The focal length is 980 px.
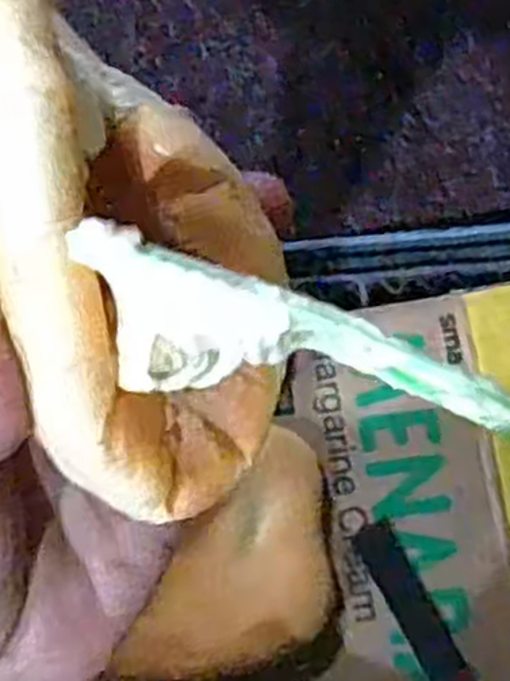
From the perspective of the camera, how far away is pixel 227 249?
183 millimetres

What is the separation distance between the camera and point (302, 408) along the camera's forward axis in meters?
0.604

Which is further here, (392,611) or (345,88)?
(345,88)

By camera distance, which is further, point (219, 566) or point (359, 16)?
point (359, 16)

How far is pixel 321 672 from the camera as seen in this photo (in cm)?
58.0

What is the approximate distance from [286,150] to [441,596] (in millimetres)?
301

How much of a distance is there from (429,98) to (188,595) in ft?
1.174

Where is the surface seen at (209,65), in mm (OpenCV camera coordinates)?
(-31, -186, 652)

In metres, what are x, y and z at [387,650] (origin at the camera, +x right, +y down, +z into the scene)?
(0.078, 0.180, 0.585)

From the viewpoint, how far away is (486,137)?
65.9 centimetres

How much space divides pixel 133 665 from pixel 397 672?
0.152 m

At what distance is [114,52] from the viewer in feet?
2.098

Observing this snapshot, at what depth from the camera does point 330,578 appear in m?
0.594

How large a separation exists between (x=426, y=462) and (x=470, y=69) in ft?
0.886

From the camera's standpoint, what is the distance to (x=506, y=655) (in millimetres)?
580

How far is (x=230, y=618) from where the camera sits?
57.6 centimetres

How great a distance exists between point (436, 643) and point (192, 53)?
1.325 ft

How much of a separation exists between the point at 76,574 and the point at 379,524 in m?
0.401

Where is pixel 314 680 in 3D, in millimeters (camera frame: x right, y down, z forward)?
(34, 193, 578)

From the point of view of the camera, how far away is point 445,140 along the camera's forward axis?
0.658 meters
